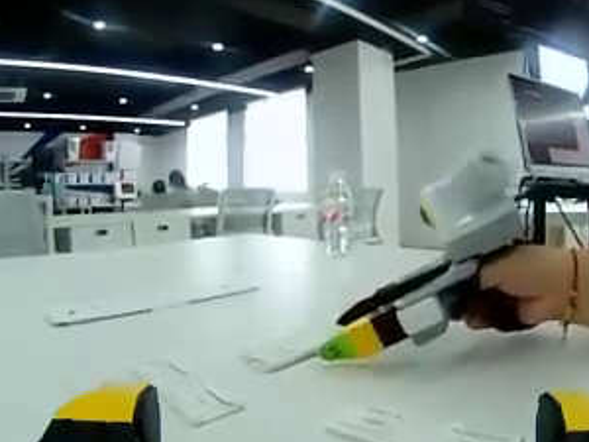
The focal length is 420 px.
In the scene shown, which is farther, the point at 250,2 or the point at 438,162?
the point at 438,162

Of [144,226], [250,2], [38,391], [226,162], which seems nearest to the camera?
[38,391]

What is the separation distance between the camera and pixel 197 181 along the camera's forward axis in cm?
613.3

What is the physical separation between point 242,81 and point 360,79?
204.1 cm

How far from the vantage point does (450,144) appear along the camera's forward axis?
4.764m

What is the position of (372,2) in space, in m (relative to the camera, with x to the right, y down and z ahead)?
(0.721, -2.128, 3.608)

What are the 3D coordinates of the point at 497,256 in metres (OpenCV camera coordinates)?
(0.156, 0.029, 0.292)

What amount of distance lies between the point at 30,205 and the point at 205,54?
14.309ft

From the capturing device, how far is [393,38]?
429.9cm

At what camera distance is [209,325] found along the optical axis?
17.09 inches

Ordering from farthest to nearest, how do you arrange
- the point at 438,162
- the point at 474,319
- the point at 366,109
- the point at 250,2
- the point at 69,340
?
the point at 438,162 > the point at 366,109 > the point at 250,2 > the point at 69,340 > the point at 474,319

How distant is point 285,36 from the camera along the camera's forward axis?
14.680 feet

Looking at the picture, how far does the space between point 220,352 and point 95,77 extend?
5.974 meters

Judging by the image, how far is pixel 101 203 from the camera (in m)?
5.120

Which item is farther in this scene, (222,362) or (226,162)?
(226,162)

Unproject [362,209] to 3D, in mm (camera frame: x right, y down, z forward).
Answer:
(553, -95, 3364)

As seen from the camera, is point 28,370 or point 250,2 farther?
point 250,2

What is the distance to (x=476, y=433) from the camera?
19.7cm

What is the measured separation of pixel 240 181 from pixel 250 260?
207.23 inches

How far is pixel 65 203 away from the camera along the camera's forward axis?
15.562ft

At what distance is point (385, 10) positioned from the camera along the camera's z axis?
376.2 centimetres

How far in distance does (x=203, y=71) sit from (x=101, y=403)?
5879 mm

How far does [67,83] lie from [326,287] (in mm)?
6168
